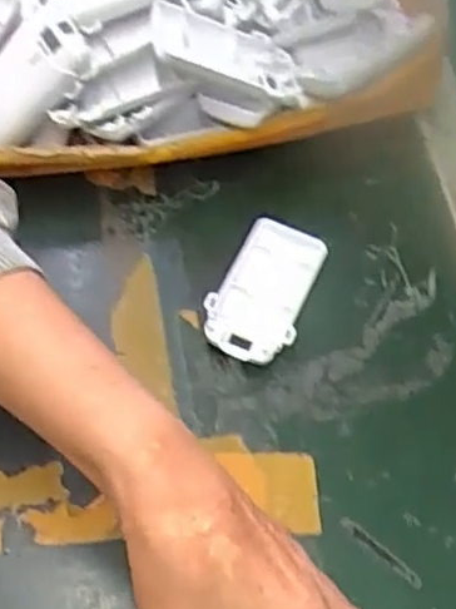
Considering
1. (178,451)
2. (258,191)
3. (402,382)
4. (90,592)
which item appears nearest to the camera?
(178,451)

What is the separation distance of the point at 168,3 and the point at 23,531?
0.308 metres

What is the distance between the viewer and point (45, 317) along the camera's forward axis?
12.55 inches

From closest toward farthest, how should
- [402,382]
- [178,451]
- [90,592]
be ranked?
1. [178,451]
2. [90,592]
3. [402,382]

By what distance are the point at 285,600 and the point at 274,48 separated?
0.350m

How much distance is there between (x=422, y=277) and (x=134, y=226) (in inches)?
7.20

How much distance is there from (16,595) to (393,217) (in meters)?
0.324

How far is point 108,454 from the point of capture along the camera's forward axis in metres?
0.288

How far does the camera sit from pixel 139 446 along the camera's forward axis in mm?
289

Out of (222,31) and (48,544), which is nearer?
(48,544)

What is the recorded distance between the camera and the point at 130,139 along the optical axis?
0.484 m

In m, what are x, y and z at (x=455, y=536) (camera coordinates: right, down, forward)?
(0.123, 0.126, 0.411)

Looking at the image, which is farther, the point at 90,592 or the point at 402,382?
the point at 402,382

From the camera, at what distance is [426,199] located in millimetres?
520

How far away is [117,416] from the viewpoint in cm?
29.5

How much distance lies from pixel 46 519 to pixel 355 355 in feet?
0.651

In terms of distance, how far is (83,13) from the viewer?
468mm

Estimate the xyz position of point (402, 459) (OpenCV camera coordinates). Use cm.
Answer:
(9.7, 8.6, 42.5)

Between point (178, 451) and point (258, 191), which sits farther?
point (258, 191)

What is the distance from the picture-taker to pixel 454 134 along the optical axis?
1.718 ft

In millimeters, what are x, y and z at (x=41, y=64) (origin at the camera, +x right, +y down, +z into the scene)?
(-106, -135, 464)

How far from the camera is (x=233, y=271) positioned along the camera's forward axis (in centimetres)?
46.8

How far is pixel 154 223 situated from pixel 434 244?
0.586 ft
